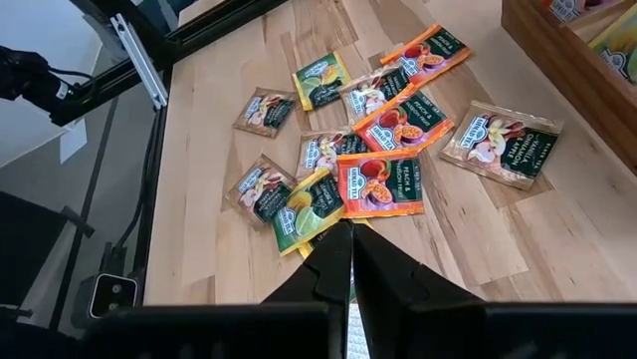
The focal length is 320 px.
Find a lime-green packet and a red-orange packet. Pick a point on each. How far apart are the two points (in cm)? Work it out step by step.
Lime-green packet: at (313, 210), depth ≈ 30.6 cm
Red-orange packet: at (379, 175), depth ≈ 29.7 cm
Difference across the image ≈ 7.0 cm
Depth difference = 30.6 - 29.7 = 0.9 cm
Straight-line distance = √(difference across the image² + depth difference²) = √(7.0² + 0.9²) = 7.1 cm
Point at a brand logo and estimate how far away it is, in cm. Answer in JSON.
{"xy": [474, 136], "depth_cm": 28.2}
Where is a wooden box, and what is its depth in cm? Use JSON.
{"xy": [595, 89], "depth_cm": 23.2}
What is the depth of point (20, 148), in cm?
251.5
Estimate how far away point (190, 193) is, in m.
0.40
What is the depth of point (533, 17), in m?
0.27
